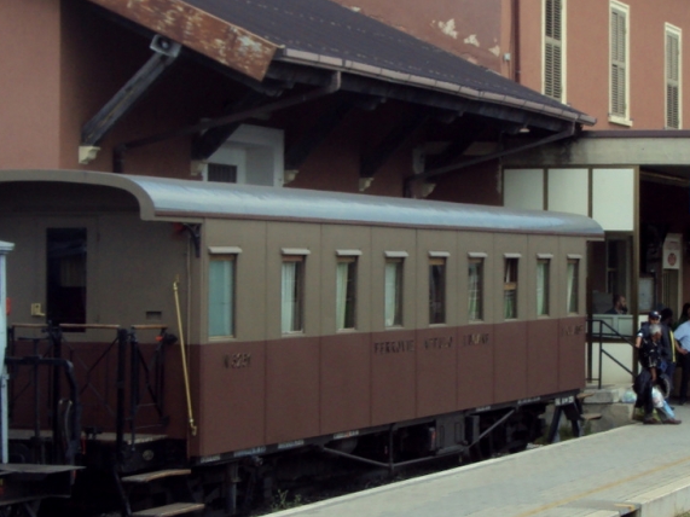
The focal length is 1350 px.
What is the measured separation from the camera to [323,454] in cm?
1279

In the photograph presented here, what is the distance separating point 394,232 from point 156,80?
108 inches

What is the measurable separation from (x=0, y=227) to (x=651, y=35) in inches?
732

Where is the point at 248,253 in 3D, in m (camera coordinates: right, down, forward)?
(-0.78, -0.04, 10.91)

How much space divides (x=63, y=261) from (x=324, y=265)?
7.73 feet

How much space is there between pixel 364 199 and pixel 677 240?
1669 centimetres

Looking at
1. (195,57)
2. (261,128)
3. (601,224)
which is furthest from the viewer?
(601,224)

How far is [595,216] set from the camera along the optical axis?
1991 centimetres

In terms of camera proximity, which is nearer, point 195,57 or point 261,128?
point 195,57

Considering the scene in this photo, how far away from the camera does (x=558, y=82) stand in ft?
75.5

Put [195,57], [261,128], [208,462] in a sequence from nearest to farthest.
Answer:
[208,462], [195,57], [261,128]

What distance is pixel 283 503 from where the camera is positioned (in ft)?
39.1

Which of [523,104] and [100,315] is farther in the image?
[523,104]

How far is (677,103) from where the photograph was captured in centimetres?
2829

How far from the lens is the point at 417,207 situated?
13.6 m

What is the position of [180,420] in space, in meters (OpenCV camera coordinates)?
(-1.27, 1.25, 10.40)

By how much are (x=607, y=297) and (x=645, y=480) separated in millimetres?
9738

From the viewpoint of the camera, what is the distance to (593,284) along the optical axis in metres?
23.4

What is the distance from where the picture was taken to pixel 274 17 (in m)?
16.2

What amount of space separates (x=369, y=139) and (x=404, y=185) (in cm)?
118

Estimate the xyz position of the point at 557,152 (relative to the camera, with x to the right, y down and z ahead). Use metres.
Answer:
(3.17, -1.58, 20.23)

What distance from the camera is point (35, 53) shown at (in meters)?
13.6

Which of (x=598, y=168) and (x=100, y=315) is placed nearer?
(x=100, y=315)
